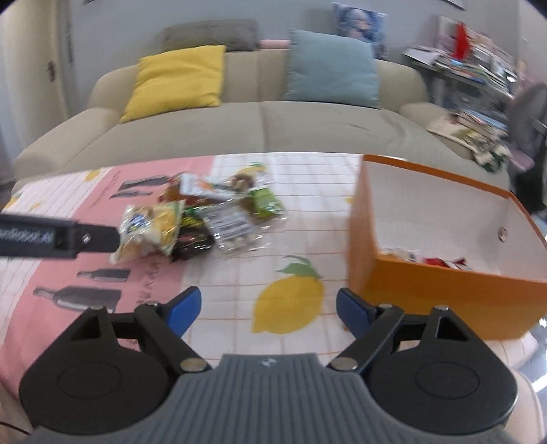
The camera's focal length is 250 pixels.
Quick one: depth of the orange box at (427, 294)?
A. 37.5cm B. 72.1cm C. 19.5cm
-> C. 19.5cm
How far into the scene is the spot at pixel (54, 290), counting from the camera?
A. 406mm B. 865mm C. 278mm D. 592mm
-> C. 278mm
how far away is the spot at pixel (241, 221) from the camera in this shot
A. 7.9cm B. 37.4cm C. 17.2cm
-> B. 37.4cm
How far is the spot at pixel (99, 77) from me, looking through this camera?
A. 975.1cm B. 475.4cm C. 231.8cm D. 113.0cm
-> D. 113.0cm
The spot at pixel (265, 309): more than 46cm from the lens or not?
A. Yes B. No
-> B. No
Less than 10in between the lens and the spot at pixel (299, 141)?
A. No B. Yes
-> A. No
